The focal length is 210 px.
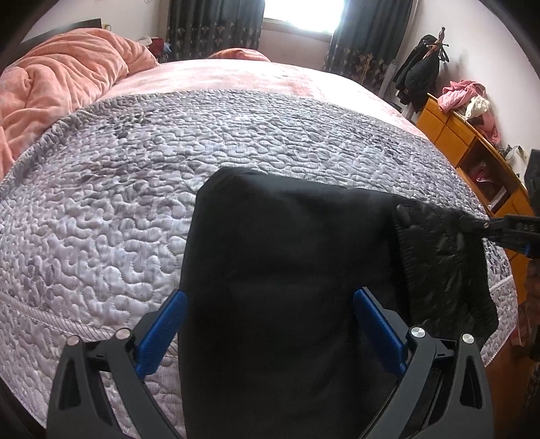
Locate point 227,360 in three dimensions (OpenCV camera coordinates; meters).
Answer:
(-0.023, 0.071, 0.094)

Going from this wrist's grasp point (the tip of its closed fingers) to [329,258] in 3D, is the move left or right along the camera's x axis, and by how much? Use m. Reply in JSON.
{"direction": "right", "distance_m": 0.037}

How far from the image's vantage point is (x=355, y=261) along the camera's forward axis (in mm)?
120

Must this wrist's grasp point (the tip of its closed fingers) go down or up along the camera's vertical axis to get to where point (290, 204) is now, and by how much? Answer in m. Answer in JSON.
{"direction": "up", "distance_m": 0.051}

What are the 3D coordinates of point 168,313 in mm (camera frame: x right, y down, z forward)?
(-48, 40, 85)

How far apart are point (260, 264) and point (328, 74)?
151.5 cm

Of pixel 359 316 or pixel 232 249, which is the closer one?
pixel 359 316

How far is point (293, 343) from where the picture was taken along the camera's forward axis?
10.0 centimetres

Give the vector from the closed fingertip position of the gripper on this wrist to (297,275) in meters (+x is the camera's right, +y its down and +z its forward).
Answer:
(0.016, -0.009, -0.015)

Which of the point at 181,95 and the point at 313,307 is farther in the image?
the point at 181,95

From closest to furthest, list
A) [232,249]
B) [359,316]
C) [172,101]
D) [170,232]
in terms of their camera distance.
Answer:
[359,316] < [232,249] < [170,232] < [172,101]

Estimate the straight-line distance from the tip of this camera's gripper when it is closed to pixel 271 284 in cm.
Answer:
1.9

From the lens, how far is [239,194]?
0.454 ft

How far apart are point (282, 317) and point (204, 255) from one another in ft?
0.193

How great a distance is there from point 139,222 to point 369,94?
1289 millimetres

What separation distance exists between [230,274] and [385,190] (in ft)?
1.031

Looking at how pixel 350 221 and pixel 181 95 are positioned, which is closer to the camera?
pixel 350 221

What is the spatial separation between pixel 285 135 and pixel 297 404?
0.388 m

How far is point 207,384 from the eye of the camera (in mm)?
89

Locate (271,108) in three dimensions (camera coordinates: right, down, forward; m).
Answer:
(0.004, -0.297, 0.444)

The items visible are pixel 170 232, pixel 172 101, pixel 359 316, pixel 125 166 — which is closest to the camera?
pixel 359 316

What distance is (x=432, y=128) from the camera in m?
1.491

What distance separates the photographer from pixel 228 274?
4.50 inches

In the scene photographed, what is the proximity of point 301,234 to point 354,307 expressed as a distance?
0.178 ft

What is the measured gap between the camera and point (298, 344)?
3.93 inches

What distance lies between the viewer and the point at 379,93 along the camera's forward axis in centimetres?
248.7

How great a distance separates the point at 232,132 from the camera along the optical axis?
0.341 metres
